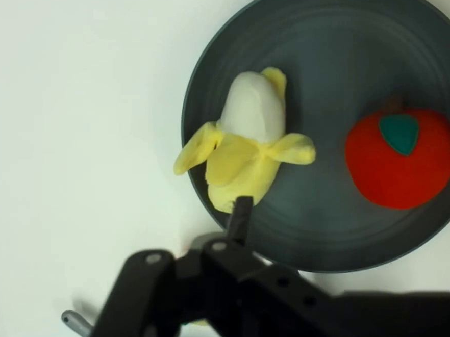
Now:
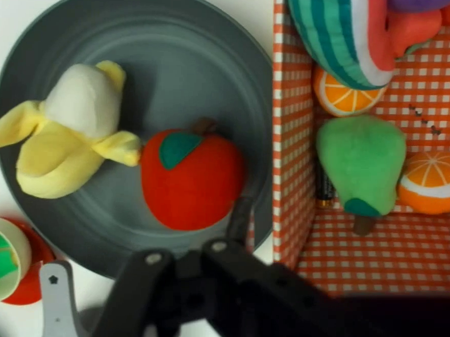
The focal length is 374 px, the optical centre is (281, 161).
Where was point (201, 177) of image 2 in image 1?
[418, 147]
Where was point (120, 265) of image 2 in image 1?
[324, 258]
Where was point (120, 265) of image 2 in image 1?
[324, 259]
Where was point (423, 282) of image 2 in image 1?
out of view
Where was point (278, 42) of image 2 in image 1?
out of view
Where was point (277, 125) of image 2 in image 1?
out of view
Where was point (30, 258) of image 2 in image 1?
hidden
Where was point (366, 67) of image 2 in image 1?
out of view
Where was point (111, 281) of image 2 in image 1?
[309, 277]
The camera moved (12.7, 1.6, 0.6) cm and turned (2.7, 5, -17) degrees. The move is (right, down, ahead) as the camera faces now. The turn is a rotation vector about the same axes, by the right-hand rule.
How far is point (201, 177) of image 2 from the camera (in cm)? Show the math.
In image 1: (418, 147)
Lens distortion: small
With the camera's turn undone = (418, 147) rotated by (-2.7, -5, 17) degrees = (378, 199)
Parallax in x = 378 - 201 = 177 px
Pixels from centre = 378 - 281 = 97 px
Depth = (focal length · move right - pixels from centre · move ahead) / parallax = (374 · 12.7 - 97 · 0.6) / 177 = (4749.8 - 58.2) / 177 = 4691.6 / 177 = 26.5 cm
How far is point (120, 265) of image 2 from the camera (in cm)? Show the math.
In image 1: (324, 258)
Lens distortion: small
With the camera's turn undone = (324, 258) rotated by (-2.7, -5, 17) degrees = (259, 280)
Parallax in x = 259 - 120 = 139 px
Pixels from centre = 259 - 281 = -22 px
Depth = (focal length · move right - pixels from centre · move ahead) / parallax = (374 · 12.7 - (-22) · 0.6) / 139 = (4749.8 - (-13.2)) / 139 = 4763 / 139 = 34.3 cm
